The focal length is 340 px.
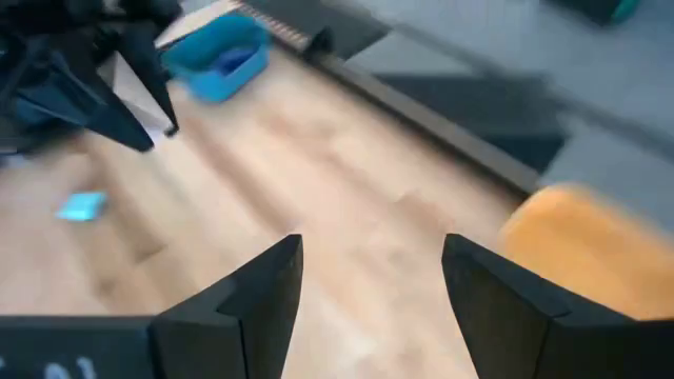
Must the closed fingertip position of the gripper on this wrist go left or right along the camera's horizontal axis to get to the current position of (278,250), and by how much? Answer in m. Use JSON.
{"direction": "left", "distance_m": 0.028}

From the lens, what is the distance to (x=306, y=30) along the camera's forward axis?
2.126 ft

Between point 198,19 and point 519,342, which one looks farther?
point 198,19

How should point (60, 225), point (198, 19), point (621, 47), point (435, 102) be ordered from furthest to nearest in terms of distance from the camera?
point (621, 47) → point (435, 102) → point (198, 19) → point (60, 225)

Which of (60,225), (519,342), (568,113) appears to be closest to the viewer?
(519,342)

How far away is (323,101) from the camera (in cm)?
52.0

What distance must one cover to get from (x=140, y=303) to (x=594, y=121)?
203.0 centimetres

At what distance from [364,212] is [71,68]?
0.290 meters

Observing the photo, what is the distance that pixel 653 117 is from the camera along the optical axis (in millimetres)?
1634

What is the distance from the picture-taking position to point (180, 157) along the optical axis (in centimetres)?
46.5

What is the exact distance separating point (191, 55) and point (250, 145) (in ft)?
0.659

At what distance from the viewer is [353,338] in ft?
1.042

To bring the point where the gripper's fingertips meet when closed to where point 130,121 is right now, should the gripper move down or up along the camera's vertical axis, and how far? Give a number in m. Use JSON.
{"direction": "up", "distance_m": 0.064}

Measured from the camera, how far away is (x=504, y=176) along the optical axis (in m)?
0.399

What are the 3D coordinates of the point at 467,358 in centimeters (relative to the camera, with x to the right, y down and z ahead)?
(11.1, 14.8, 30.3)

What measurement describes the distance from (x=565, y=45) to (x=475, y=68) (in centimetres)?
59.9

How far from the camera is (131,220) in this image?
408mm

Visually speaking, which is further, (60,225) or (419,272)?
(60,225)

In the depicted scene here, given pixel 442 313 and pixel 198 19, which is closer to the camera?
pixel 442 313

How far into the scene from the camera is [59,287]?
14.20 inches

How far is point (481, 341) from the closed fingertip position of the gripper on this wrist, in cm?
4.0

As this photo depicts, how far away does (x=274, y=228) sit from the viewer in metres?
0.391

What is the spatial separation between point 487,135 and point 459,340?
0.638 m

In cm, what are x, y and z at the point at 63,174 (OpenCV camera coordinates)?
(-37.6, -2.4, 45.7)

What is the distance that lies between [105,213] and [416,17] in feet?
7.655

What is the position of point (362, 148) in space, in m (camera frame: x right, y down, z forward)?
(0.027, -0.057, 0.458)

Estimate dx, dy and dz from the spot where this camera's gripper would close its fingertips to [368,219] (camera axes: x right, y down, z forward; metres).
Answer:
(0.019, 0.013, 0.284)
